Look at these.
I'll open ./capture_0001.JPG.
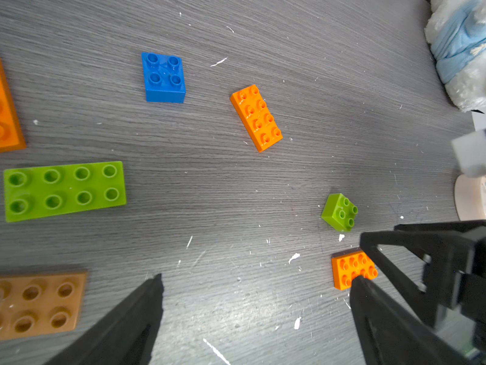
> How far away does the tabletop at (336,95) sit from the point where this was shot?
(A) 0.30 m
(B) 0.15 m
A
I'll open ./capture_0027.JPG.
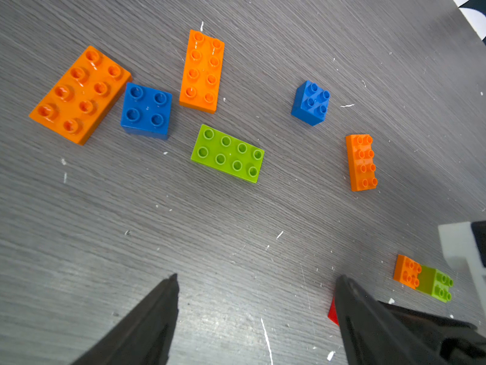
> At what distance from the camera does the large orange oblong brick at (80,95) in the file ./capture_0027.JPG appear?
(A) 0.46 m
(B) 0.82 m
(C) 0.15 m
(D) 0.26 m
C
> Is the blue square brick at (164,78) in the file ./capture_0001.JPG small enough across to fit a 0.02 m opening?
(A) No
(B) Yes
A
